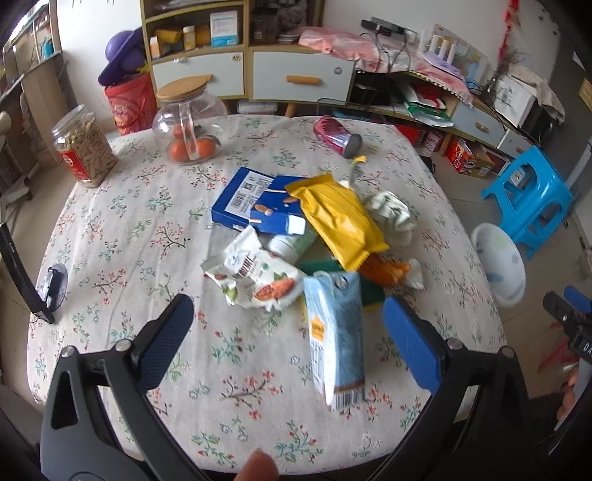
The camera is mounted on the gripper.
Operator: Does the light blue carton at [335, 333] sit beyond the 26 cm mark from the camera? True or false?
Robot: false
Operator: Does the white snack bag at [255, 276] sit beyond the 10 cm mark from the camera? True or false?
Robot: true
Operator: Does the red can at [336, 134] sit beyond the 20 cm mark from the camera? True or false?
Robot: true
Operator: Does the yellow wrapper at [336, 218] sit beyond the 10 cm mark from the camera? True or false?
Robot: true
